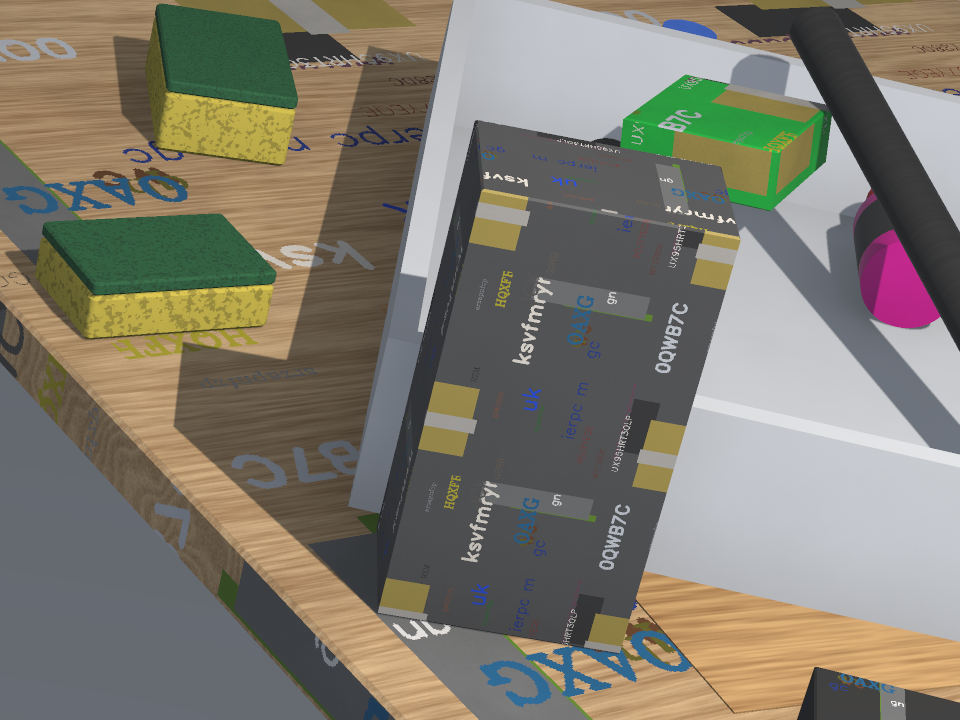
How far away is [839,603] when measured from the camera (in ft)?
3.730

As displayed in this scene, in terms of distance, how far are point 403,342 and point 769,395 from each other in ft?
0.812

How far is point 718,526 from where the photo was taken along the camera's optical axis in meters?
1.125

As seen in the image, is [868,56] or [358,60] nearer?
[358,60]

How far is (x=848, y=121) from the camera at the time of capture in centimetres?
134.2

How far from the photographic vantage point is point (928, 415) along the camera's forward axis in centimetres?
130.5

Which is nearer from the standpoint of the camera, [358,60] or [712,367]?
[712,367]

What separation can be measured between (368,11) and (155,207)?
1.019ft

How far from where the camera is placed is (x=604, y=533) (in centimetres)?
105.5

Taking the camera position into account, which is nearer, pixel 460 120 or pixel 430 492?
pixel 430 492

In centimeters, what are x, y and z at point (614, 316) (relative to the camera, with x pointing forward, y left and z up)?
(101.3, -4.7, 1.5)

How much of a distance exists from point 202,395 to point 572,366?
215 mm

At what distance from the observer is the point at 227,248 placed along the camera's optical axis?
4.071ft

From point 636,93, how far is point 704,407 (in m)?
0.390

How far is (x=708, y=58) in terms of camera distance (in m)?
1.452

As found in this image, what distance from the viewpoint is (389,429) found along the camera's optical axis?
43.85 inches

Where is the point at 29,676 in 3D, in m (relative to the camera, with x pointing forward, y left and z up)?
(2.368, 0.364, -0.256)
